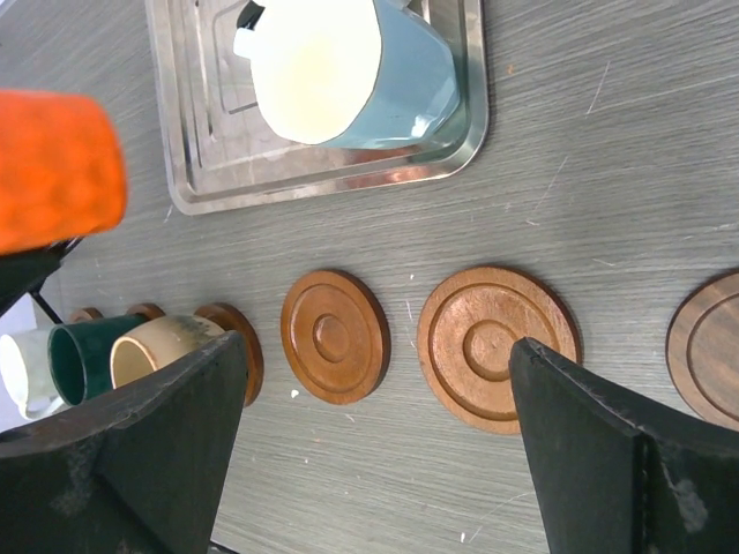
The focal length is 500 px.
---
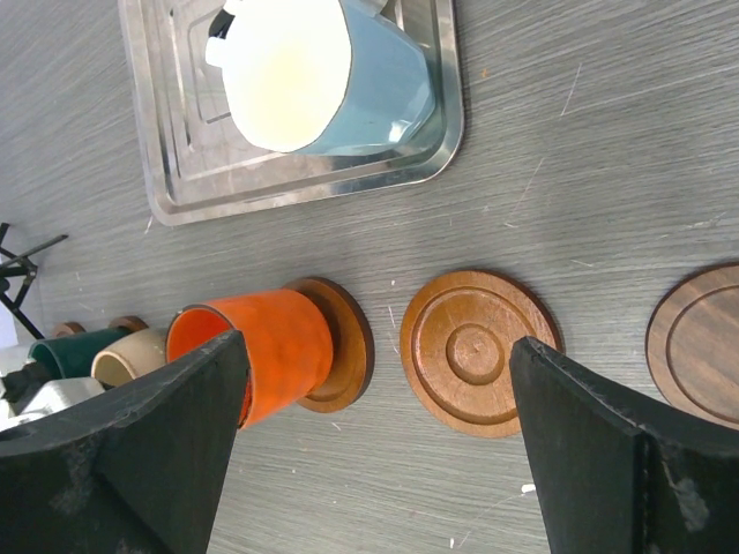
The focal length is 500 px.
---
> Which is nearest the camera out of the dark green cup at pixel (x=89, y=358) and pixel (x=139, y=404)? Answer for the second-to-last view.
Pixel (x=139, y=404).
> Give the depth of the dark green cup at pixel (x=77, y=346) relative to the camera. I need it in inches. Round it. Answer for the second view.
20 in.
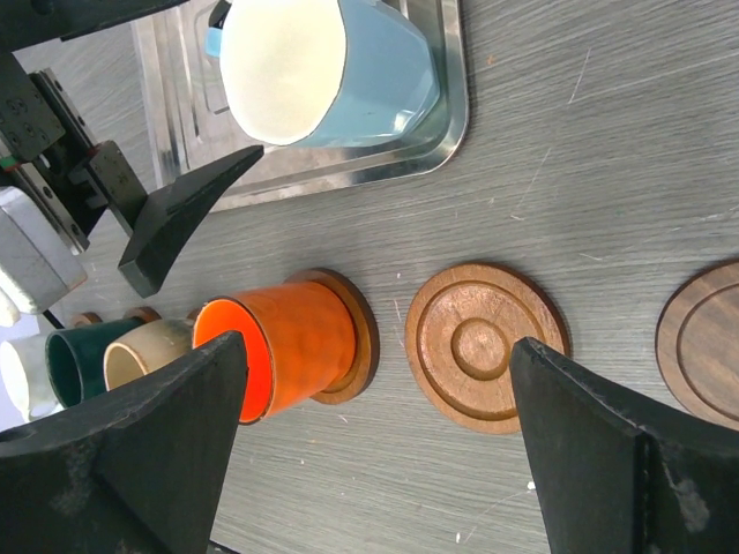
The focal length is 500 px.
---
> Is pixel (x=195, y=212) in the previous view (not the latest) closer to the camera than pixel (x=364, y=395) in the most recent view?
No.
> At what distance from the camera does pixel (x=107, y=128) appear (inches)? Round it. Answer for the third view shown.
23 in.
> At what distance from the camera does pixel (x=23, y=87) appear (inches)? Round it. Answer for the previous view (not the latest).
26 in.
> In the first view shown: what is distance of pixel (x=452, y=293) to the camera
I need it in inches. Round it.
13 in.
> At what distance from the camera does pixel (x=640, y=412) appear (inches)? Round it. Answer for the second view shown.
3 in.
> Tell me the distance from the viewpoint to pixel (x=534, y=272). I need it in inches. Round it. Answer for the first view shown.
12 in.
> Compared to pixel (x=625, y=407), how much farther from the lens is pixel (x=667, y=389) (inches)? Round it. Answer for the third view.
6 in.
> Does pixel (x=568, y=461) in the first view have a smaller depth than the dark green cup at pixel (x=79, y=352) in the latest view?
Yes.
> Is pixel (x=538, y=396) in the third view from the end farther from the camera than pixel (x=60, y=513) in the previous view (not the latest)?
Yes.
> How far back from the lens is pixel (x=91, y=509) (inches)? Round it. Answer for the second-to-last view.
3 in.
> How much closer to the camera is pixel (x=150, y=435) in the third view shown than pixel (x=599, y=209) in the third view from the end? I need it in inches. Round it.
7 in.
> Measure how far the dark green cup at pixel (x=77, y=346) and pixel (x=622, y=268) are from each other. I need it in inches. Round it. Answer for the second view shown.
20 in.
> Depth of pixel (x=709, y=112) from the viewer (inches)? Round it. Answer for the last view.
9 in.
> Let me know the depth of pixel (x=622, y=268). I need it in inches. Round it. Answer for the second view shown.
10 in.
